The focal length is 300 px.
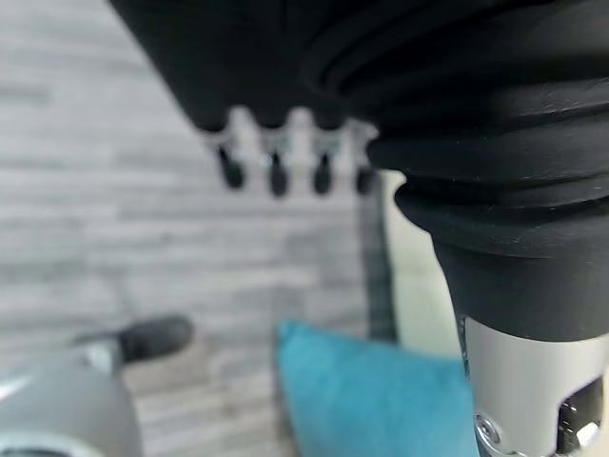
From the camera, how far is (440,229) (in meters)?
0.07

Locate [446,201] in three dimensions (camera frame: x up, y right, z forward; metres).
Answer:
(0.010, 0.031, 0.068)

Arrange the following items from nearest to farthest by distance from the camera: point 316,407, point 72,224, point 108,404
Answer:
point 108,404 < point 316,407 < point 72,224

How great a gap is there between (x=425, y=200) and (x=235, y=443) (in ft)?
1.98

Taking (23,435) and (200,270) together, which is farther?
(200,270)

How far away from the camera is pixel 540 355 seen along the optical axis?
7.0 centimetres

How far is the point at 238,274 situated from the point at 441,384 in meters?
0.38

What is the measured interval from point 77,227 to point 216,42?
0.57 metres

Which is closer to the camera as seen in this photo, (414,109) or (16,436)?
(414,109)

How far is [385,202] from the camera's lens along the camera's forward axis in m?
0.66

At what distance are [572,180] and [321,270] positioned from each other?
572 millimetres

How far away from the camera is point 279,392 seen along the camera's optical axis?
0.56 m

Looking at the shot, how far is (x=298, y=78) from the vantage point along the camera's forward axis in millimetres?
84

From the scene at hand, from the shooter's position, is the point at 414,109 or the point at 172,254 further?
the point at 172,254

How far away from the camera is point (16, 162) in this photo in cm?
48.8

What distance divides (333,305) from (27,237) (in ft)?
1.77

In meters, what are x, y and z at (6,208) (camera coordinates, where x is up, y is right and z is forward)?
(0.059, -0.489, 0.475)

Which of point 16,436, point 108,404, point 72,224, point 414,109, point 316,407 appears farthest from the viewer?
point 72,224

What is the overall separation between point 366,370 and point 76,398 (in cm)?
31.5

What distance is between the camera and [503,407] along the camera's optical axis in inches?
3.63

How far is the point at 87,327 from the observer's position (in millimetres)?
485

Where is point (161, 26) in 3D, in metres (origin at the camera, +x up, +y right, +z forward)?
(0.048, -0.033, 0.066)

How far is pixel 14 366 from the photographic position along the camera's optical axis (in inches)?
17.68
